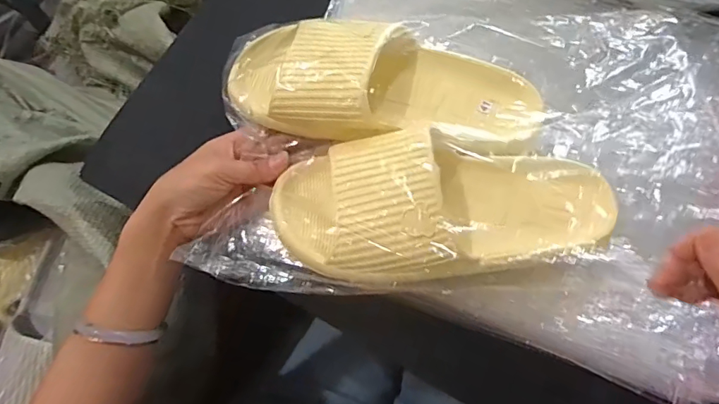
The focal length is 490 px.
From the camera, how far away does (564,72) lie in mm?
368

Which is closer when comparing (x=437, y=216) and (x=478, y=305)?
(x=437, y=216)

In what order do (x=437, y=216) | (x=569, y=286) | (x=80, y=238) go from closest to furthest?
(x=437, y=216) < (x=569, y=286) < (x=80, y=238)

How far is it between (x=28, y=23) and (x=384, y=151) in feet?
4.98

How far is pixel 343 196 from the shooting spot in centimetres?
35.3

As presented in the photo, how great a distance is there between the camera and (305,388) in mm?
610

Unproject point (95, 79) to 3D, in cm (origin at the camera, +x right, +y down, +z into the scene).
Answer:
(-42.7, -20.1, 80.3)

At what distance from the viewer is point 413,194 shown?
0.33 metres

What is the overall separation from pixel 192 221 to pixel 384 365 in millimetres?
376

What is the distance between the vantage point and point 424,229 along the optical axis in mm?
330

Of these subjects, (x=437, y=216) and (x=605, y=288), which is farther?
(x=605, y=288)

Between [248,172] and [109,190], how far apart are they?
177 mm

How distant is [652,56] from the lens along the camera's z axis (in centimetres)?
35.4

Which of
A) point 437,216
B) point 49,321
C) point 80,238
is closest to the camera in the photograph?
point 437,216

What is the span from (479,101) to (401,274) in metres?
0.17

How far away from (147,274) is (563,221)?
1.048 ft

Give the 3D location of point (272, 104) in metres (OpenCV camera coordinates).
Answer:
(-0.069, -0.078, 0.387)

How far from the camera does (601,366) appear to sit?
0.36 metres

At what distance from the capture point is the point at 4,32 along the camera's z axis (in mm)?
1406

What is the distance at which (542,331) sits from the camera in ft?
1.20

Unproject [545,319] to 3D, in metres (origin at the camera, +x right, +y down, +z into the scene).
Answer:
(0.140, 0.088, 0.365)

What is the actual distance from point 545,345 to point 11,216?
552 millimetres

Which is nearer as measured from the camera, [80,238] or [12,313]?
[80,238]
